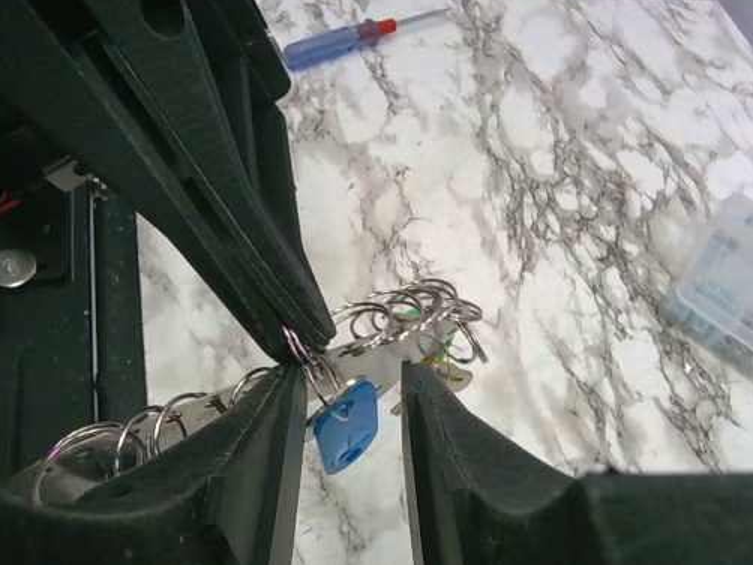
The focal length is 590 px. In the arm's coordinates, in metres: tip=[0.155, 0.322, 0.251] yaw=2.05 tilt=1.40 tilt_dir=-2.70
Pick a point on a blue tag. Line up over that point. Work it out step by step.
Blue tag: pixel (353, 412)
Spot straight below the gripper: (345, 396)
Error right in the image ≈ 0.004 m
Error up in the image ≈ -0.002 m
Image right, in the arm's axes = (cos(yaw), sin(yaw)) = (cos(2.05), sin(2.05)) = (-0.461, 0.887)
Image up, in the arm's axes = (-sin(yaw), cos(yaw)) = (-0.887, -0.461)
Move = error right · image right + error up · image up = 0.004 · (-0.461, 0.887) + (-0.002) · (-0.887, -0.461) = (0.000, 0.004) m
Goal = tip + move = (0.155, 0.322) + (0.000, 0.004) = (0.155, 0.326) m
Length of the move = √(0.000² + 0.004²) = 0.004 m
Lined up already (within 0.02 m)? 0.004 < 0.02, so yes
